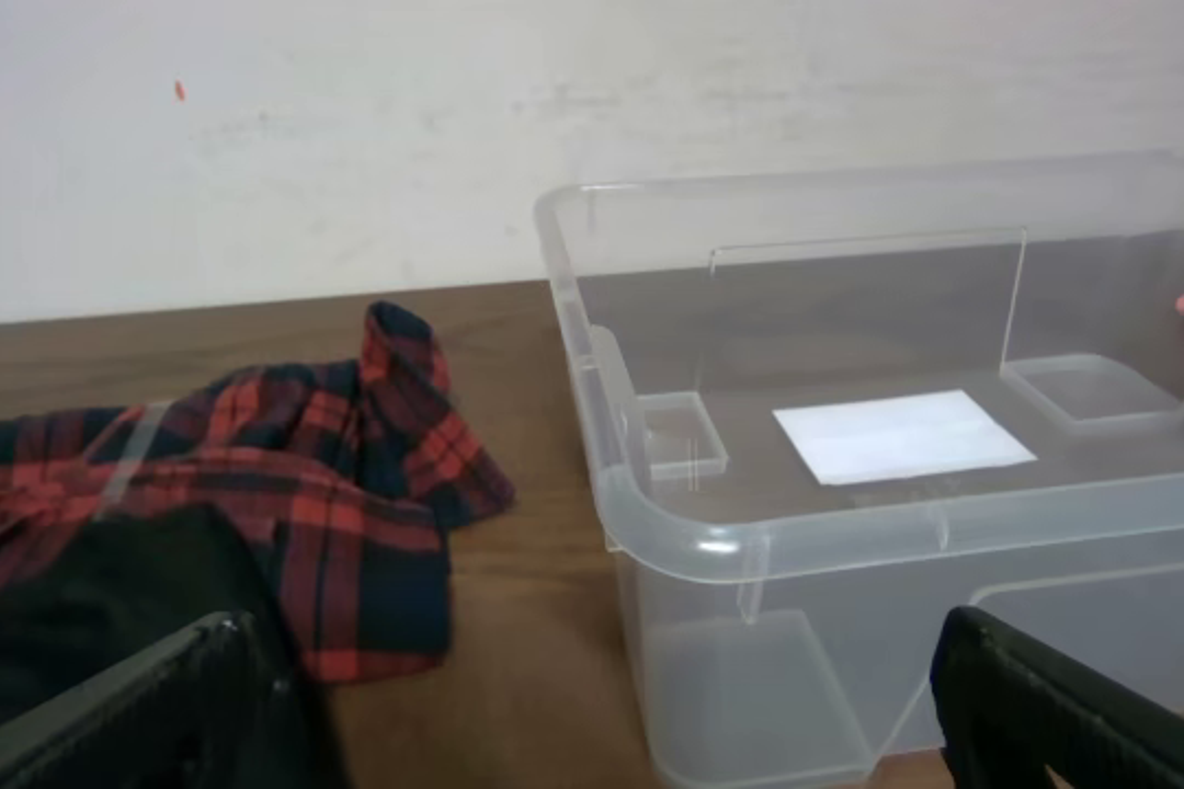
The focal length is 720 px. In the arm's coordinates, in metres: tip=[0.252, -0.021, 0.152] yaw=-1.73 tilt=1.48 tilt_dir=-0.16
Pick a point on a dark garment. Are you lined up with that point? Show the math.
Dark garment: pixel (143, 573)
Where the gripper would land if it went straight down: below the image
Gap right in the image ≈ -0.157 m
Gap up in the image ≈ 0.118 m
Image right, in the arm's axes = (cos(yaw), sin(yaw)) = (cos(-1.73), sin(-1.73)) = (-0.159, -0.987)
Image up, in the arm's axes = (-sin(yaw), cos(yaw)) = (0.987, -0.159)
Move = gap right · image right + gap up · image up = -0.157 · (-0.159, -0.987) + 0.118 · (0.987, -0.159) = (0.141, 0.136) m
New position = tip + move = (0.252, -0.021) + (0.141, 0.136) = (0.393, 0.115) m
Length of the move = √(0.141² + 0.136²) = 0.196 m
Lined up (within 0.02 m)? 0.196 ≥ 0.02, so no
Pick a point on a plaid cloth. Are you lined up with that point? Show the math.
Plaid cloth: pixel (327, 450)
Where the gripper would land if it went straight down: below the image
Gap right in the image ≈ -0.120 m
Gap up in the image ≈ 0.209 m
Image right, in the arm's axes = (cos(yaw), sin(yaw)) = (cos(-1.73), sin(-1.73)) = (-0.159, -0.987)
Image up, in the arm's axes = (-sin(yaw), cos(yaw)) = (0.987, -0.159)
Move = gap right · image right + gap up · image up = -0.120 · (-0.159, -0.987) + 0.209 · (0.987, -0.159) = (0.225, 0.085) m
New position = tip + move = (0.252, -0.021) + (0.225, 0.085) = (0.477, 0.064) m
Length of the move = √(0.225² + 0.085²) = 0.241 m
Lined up (within 0.02 m)? 0.241 ≥ 0.02, so no
